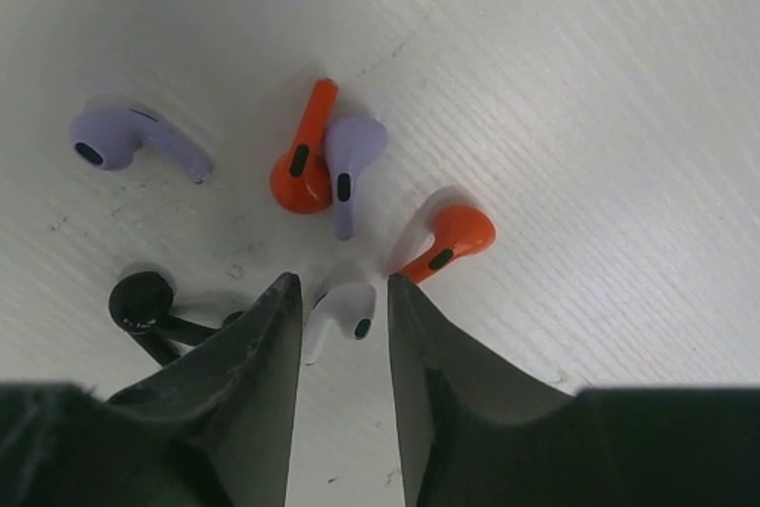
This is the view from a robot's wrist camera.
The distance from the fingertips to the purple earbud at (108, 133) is 6.7 centimetres.
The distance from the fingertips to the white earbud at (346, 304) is 1.8 centimetres.
